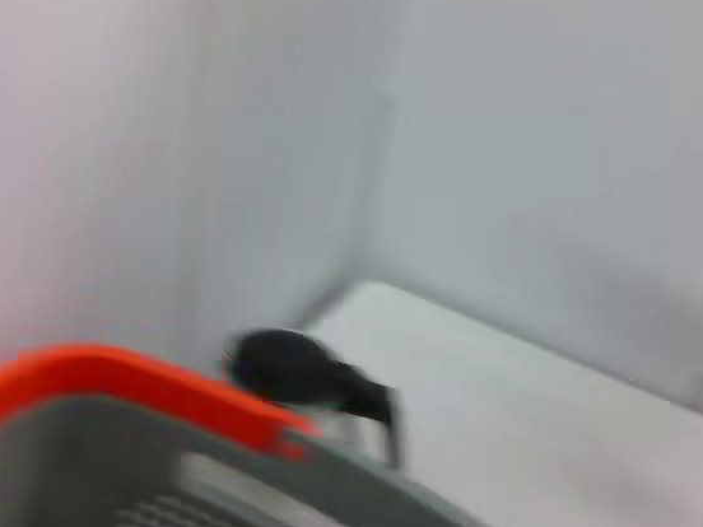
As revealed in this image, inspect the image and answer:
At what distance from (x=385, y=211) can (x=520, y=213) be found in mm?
148

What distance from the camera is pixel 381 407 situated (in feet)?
1.668

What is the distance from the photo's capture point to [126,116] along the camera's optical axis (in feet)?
1.479

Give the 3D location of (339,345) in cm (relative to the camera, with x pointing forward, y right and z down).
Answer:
(75.0, -1.2, 8.0)

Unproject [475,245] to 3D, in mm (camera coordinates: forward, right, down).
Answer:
(819, 131, -19)

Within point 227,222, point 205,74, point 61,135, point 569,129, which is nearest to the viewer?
point 61,135

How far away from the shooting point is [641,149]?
718 mm

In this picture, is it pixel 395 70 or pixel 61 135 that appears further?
pixel 395 70

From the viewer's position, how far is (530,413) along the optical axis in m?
0.721

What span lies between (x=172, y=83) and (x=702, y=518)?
537mm

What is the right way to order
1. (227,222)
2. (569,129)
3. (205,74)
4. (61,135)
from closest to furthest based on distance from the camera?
(61,135), (205,74), (227,222), (569,129)

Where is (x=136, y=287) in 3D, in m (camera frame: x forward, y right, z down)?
(0.522, -0.145, 0.016)

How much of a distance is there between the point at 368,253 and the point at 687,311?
33.0 centimetres

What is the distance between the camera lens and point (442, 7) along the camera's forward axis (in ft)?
2.459

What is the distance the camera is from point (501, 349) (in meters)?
0.804

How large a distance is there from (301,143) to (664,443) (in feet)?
1.411

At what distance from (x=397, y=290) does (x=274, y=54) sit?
0.349 meters

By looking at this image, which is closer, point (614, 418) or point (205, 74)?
point (205, 74)

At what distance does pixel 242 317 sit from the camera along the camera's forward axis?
69.9 cm

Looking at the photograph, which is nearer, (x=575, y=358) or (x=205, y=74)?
(x=205, y=74)

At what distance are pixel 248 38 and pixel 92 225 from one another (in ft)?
0.606

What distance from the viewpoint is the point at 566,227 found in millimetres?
771

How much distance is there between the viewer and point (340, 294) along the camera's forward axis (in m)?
0.859
